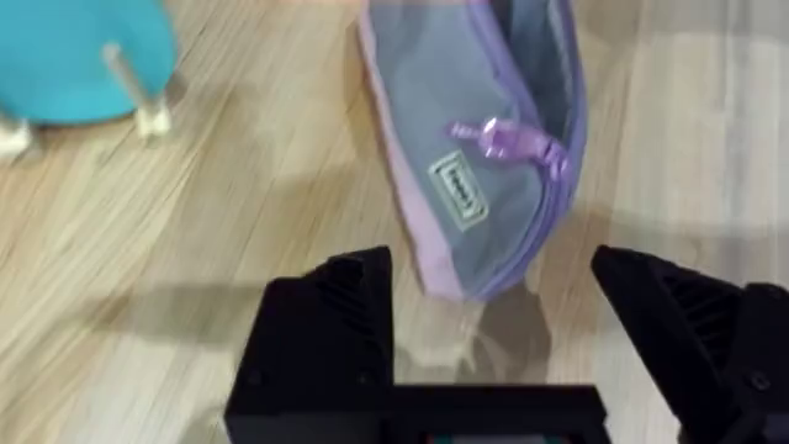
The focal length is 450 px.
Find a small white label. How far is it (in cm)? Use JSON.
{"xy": [456, 184], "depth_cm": 24.6}
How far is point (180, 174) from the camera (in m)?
0.262
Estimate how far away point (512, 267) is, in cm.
23.1
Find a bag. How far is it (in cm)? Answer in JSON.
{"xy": [472, 61], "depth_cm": 22.3}
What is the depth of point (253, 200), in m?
0.268
